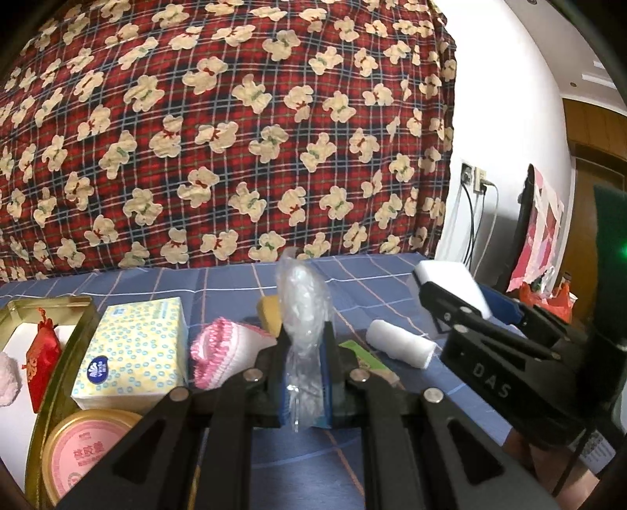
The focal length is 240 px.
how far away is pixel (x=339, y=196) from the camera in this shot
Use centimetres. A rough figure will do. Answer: 49 centimetres
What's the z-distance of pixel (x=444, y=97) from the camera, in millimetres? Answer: 438 millimetres
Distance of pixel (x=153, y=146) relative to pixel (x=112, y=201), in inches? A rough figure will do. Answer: 5 inches
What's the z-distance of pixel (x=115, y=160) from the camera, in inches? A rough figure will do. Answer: 11 inches
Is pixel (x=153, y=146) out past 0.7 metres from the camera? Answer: No
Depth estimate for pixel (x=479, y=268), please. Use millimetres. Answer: 717 millimetres
